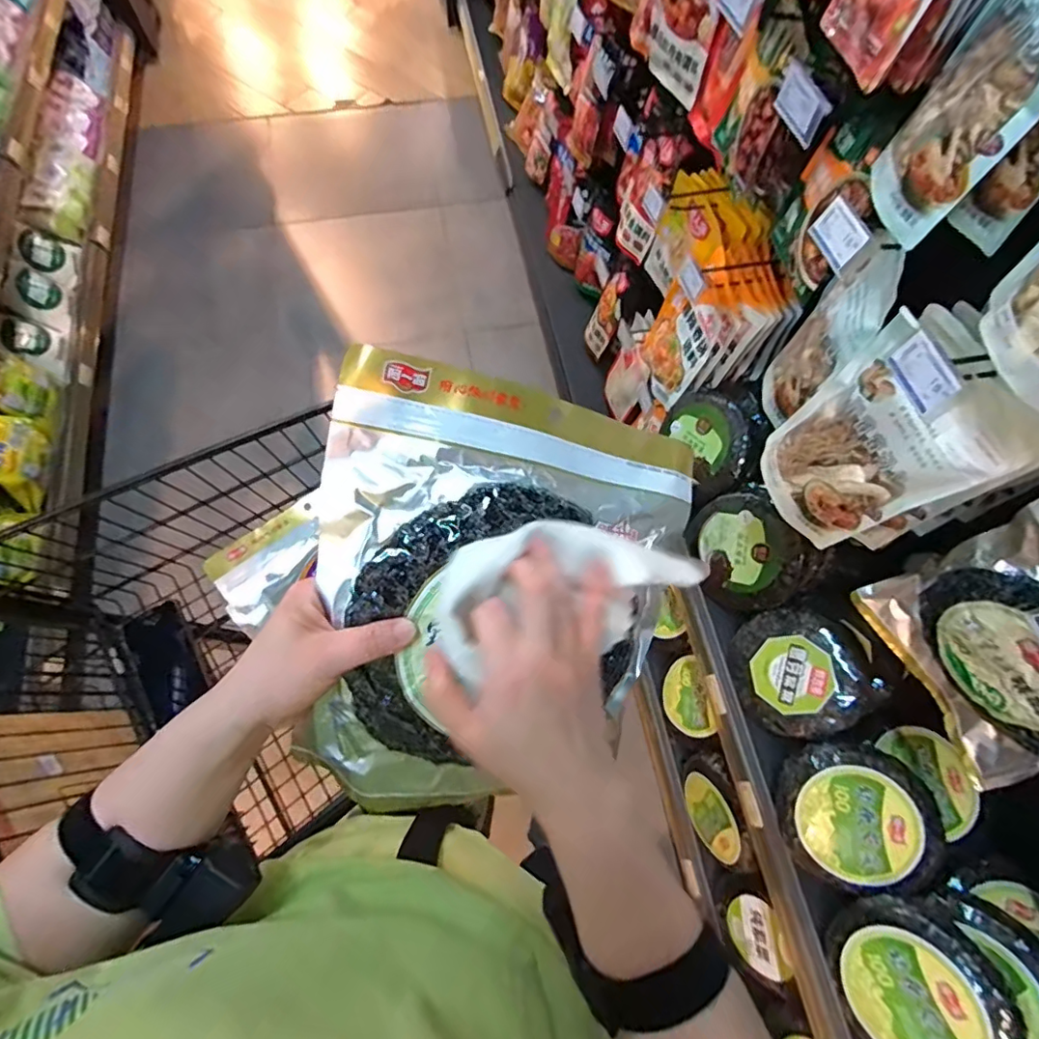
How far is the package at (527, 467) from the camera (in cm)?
38.7
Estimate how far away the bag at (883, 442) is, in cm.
64.9
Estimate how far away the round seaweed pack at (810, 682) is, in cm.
92.0
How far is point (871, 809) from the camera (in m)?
0.809
